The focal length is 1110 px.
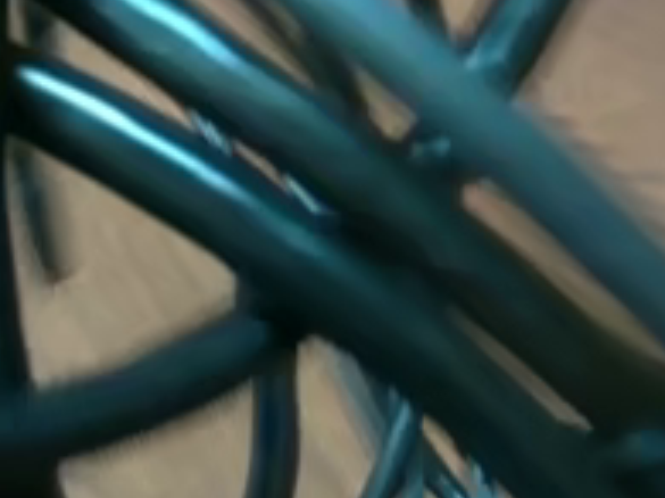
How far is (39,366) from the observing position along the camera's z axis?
21.40 inches

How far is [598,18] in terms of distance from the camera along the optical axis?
0.636 metres

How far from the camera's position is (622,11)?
2.087 ft

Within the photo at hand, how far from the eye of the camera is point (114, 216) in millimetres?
621

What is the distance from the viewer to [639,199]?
526 mm
